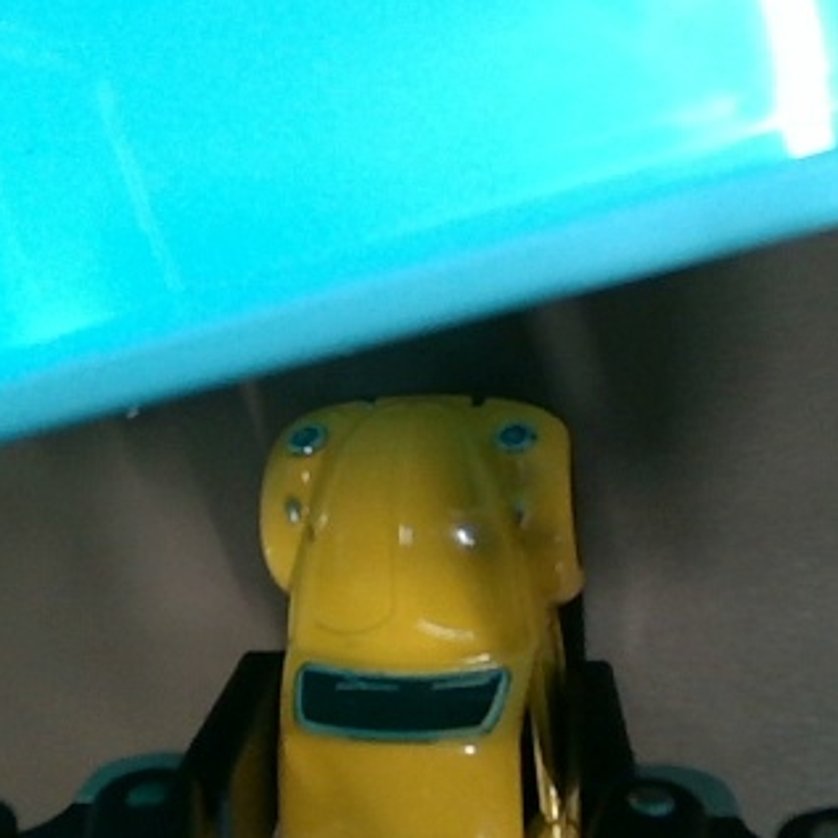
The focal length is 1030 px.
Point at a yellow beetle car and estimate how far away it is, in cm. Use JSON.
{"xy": [413, 514], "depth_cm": 14.7}
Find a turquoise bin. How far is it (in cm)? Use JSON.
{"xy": [107, 64], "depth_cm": 17.6}
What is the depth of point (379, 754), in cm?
13.7
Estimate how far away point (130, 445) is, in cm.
18.5
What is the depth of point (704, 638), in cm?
17.1
